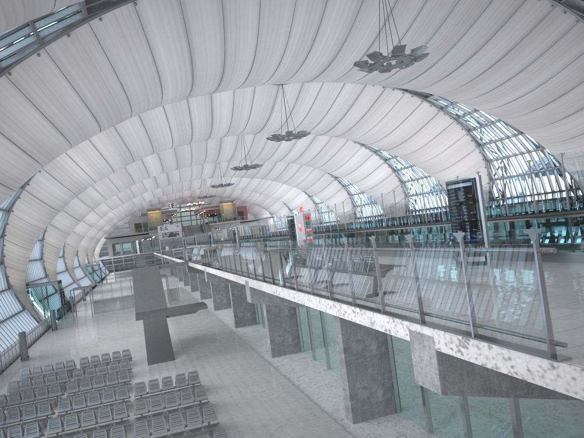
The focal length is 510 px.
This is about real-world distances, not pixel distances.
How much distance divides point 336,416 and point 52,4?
15954 millimetres

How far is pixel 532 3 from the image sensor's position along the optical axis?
31418 mm

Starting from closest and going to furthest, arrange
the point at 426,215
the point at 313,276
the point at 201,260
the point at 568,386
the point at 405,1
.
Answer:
1. the point at 568,386
2. the point at 313,276
3. the point at 426,215
4. the point at 201,260
5. the point at 405,1

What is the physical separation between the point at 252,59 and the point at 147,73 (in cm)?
655

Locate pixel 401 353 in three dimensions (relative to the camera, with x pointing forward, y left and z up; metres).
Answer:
(15.70, -3.41, -4.17)

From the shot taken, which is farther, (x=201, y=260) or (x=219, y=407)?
(x=201, y=260)

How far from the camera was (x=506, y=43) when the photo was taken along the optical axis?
34.0 metres

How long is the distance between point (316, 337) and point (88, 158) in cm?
2964

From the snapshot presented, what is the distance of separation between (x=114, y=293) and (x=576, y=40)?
4524cm

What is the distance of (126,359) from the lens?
25.2 meters

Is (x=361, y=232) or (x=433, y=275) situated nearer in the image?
(x=433, y=275)

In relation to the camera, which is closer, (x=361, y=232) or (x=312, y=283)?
(x=312, y=283)

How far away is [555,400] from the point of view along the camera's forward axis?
989 cm

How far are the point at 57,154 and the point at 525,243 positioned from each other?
31.3 m

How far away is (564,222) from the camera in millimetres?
9616

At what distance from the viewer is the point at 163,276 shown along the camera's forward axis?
52.7 meters

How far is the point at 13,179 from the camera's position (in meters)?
28.6

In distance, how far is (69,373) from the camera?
26.4 meters

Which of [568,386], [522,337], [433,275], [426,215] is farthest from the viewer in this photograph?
[426,215]

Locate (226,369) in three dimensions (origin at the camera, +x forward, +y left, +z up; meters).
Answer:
(24.18, 3.15, -7.19)

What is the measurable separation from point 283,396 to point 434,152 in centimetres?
4290

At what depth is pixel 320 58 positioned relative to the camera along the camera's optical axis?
3325cm

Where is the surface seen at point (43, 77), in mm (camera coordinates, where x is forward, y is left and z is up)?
(24815, 12186, 6926)
